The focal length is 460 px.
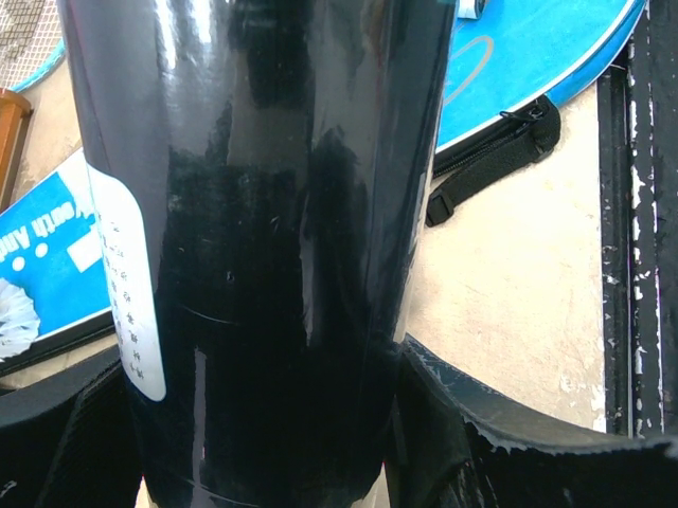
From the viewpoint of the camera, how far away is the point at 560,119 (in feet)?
0.95

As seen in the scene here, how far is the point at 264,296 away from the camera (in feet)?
0.23

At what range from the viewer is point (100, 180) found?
0.226ft

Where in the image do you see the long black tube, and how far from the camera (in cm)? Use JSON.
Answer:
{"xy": [270, 212], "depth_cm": 6.4}

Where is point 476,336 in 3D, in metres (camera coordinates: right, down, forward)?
(0.080, 0.048, 0.274)

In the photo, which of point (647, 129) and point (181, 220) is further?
point (647, 129)

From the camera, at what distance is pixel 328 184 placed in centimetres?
6.5

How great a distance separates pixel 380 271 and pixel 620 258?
0.776 ft

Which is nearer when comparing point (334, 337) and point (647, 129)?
point (334, 337)

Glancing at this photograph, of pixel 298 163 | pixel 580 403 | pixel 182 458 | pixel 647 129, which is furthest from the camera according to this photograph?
pixel 647 129

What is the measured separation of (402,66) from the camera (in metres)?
0.06

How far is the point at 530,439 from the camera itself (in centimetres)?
6.9

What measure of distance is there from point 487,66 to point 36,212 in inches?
14.98

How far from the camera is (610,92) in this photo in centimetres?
28.6

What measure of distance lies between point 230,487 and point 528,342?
22.0 cm

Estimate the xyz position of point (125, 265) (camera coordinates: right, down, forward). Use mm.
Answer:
(-35, 2, 72)

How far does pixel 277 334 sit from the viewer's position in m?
0.07

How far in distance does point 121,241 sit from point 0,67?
1.965 ft
